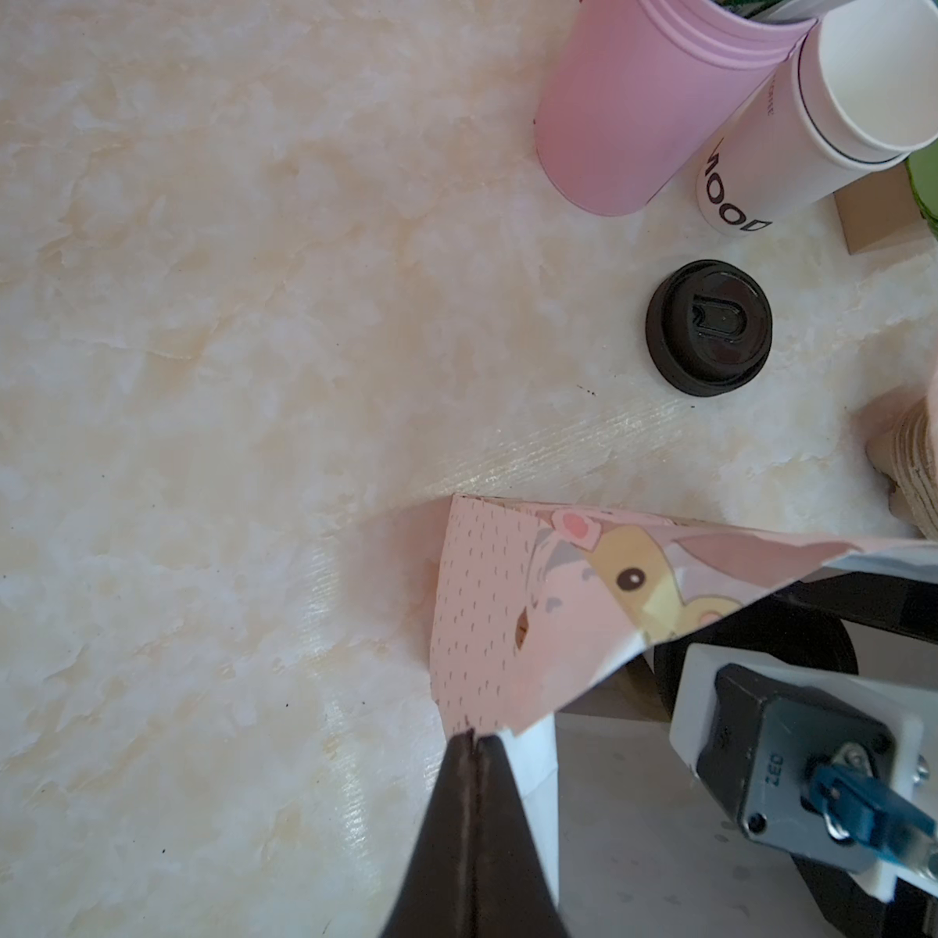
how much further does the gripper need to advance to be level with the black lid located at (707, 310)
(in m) 0.302 m
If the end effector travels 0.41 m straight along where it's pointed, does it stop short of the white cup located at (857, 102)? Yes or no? no
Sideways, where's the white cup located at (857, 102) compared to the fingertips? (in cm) right 20.4 cm
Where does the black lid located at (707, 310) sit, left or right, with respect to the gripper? right
